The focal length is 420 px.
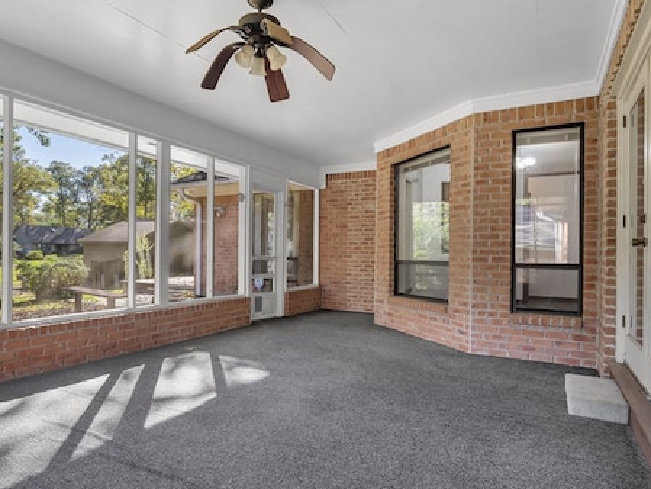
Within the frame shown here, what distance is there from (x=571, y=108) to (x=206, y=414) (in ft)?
15.2

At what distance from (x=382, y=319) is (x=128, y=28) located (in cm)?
502

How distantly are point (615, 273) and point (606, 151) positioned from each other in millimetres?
1115

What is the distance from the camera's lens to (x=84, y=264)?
4.20m

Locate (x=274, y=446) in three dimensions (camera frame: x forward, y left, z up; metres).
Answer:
(2.44, 0.31, -1.19)

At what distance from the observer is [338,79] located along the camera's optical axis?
171 inches

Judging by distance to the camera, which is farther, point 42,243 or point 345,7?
point 42,243

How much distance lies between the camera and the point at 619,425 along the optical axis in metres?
2.93

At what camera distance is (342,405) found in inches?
124

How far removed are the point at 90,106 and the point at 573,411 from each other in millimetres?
4995

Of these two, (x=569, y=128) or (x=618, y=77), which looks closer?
(x=618, y=77)

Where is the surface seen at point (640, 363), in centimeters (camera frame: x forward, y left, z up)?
(320, -223, -85)

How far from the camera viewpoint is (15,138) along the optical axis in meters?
3.61

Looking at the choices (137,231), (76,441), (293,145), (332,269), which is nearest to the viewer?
(76,441)

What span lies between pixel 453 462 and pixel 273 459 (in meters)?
0.99

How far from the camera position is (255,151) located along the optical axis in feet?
21.9

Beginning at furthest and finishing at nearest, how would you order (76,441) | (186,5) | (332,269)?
(332,269), (186,5), (76,441)

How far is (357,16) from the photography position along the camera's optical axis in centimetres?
322

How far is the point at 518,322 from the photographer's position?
4.77 meters

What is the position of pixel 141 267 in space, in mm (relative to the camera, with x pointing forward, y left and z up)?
(4772, 2175, -276)

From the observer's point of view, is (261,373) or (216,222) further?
(216,222)

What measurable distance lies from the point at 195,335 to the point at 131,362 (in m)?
1.28

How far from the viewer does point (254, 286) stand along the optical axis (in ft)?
22.3
